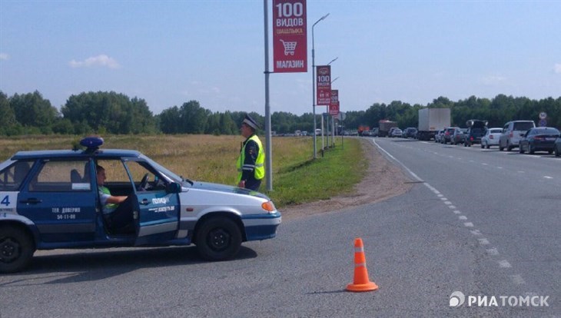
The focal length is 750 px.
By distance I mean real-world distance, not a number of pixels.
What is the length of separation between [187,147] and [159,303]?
5676 centimetres

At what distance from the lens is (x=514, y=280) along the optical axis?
28.3 ft

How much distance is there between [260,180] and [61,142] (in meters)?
52.5

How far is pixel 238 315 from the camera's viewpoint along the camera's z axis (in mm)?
7461

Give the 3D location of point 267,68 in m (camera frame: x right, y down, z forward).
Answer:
(-0.34, -2.31, 19.11)

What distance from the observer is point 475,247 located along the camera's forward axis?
10891 millimetres

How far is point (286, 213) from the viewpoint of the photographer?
52.2 ft

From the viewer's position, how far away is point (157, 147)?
6238 centimetres

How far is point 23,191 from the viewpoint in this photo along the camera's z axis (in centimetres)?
992

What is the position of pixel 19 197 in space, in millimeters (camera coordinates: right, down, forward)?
(-3445, 502, 9883)

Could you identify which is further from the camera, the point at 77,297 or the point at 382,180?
the point at 382,180

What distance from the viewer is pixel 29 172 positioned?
1006 centimetres

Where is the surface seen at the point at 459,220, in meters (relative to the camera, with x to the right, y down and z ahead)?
(3.35, 1.14, 13.99)

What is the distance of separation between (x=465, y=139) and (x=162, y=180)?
5804 cm

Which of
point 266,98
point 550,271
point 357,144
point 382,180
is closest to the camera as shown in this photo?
point 550,271

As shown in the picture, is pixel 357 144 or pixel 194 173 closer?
pixel 194 173

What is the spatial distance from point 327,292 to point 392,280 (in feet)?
3.03

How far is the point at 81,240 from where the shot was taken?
10086mm

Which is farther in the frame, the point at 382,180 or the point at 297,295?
the point at 382,180

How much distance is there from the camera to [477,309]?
7.44 m

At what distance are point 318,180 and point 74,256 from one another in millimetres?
13493

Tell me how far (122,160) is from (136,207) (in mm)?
824

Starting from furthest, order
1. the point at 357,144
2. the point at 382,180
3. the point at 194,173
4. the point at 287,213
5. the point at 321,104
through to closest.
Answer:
the point at 357,144
the point at 321,104
the point at 194,173
the point at 382,180
the point at 287,213
